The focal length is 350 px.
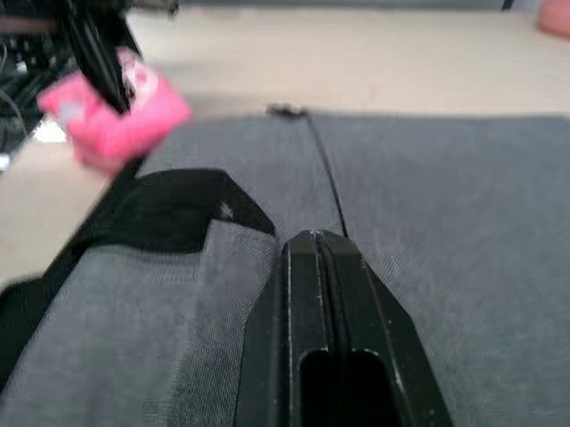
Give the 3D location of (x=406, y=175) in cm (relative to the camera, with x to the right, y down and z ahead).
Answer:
(5.2, -1.6, 14.6)

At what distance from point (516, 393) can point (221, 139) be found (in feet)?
0.460

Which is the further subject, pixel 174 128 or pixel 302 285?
pixel 174 128

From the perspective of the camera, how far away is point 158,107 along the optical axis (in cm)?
20.6

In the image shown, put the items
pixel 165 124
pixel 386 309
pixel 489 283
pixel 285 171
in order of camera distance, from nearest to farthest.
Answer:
1. pixel 386 309
2. pixel 489 283
3. pixel 285 171
4. pixel 165 124

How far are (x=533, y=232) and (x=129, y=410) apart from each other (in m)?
0.135

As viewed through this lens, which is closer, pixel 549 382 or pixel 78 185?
pixel 549 382

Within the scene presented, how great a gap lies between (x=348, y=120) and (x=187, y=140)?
3.23 inches

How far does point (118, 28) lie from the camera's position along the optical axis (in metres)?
0.235

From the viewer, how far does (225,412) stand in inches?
2.79

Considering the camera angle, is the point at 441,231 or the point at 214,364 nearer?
the point at 214,364

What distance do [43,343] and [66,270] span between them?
29 mm

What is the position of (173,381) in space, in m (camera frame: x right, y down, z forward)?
(-0.024, 0.038, 0.078)

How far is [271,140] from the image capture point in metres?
0.164

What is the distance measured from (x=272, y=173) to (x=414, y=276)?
70 mm

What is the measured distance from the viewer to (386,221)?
123 millimetres

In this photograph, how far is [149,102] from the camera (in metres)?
0.205

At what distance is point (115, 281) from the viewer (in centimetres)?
10.1

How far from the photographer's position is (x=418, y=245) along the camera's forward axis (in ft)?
0.372

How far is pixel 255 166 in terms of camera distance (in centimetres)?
14.8

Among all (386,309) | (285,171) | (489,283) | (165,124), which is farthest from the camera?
(165,124)

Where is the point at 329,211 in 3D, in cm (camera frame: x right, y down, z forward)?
(1.7, -0.1, 12.6)

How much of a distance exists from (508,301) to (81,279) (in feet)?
0.406
